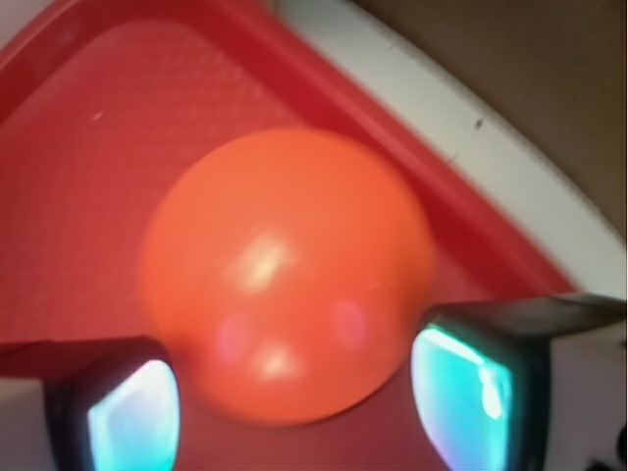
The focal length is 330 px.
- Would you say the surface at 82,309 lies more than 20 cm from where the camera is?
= Nope.
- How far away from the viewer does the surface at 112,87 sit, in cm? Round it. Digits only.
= 12
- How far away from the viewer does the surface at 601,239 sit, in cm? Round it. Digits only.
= 11
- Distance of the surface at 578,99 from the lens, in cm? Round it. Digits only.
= 10
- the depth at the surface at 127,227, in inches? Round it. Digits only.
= 4
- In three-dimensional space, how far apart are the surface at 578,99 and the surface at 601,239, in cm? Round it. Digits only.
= 6
